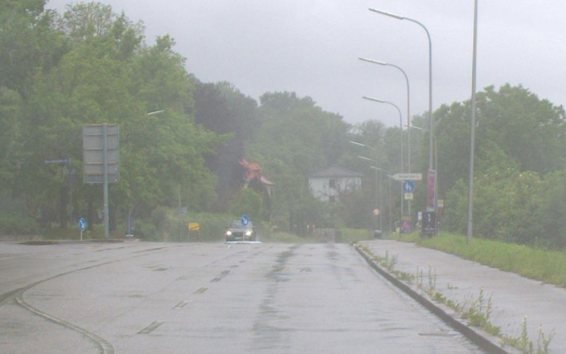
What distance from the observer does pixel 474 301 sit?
3152cm

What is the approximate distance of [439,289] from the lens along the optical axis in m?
35.5

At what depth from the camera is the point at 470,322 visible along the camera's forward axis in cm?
2855

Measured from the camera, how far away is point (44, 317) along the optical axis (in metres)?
28.5
